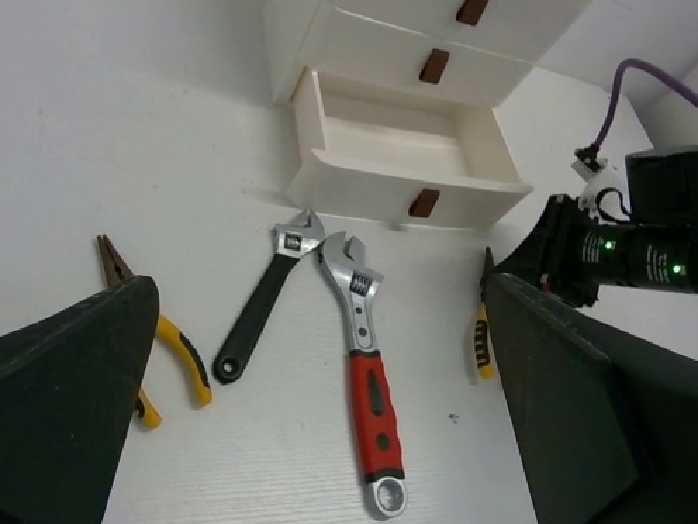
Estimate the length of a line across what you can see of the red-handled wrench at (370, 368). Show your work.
Physical size ≈ 24.6 cm
Opposite edges: (343, 233), (400, 513)
Size in pixels = sqrt((400 - 343)^2 + (513 - 233)^2) = 286 px
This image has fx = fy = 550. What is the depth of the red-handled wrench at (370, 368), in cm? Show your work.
Distance = focal length * physical size / size in pixels = 550 * 24.6 / 286 = 47.3 cm
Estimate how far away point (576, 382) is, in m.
0.093
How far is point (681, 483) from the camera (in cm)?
6.5
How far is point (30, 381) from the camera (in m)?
0.091
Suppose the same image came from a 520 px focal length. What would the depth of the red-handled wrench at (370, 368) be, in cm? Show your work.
Distance = focal length * physical size / size in pixels = 520 * 24.6 / 286 = 44.7 cm
